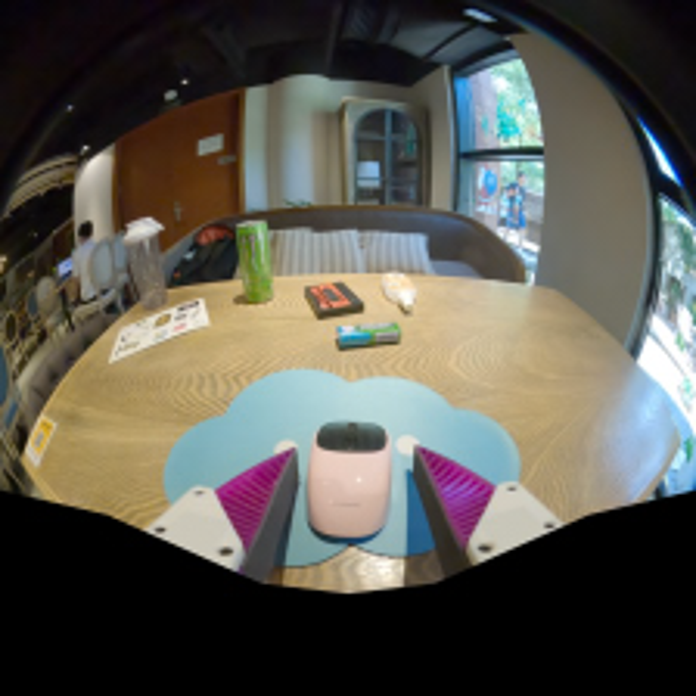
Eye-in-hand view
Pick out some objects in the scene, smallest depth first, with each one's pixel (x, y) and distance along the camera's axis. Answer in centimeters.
- pink computer mouse: [349, 464]; 16.3 cm
- blue cloud-shaped mat: [290, 405]; 26.5 cm
- green blue small packet: [374, 334]; 35.1 cm
- clear plastic cup: [141, 240]; 41.5 cm
- green can: [253, 237]; 42.2 cm
- white sticker sheet: [181, 318]; 44.9 cm
- black red box: [334, 299]; 45.5 cm
- white plastic bottle: [399, 290]; 47.6 cm
- striped cushion: [296, 253]; 119.9 cm
- striped cushion: [383, 253]; 122.6 cm
- black backpack: [212, 256]; 124.5 cm
- brown sofa: [455, 240]; 138.1 cm
- glass door cabinet: [383, 144]; 201.3 cm

